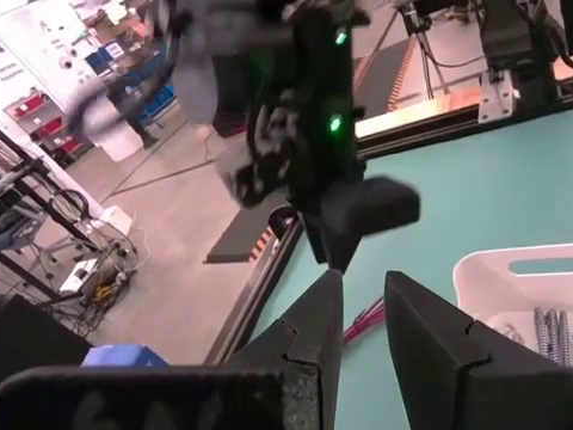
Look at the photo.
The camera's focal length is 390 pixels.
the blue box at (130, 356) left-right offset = 6.4 inches left.
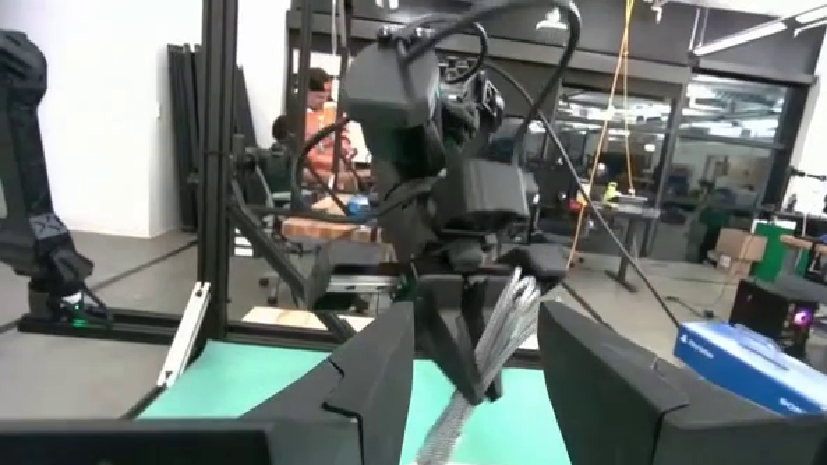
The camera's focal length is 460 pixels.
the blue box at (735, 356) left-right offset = 10.7 inches right.
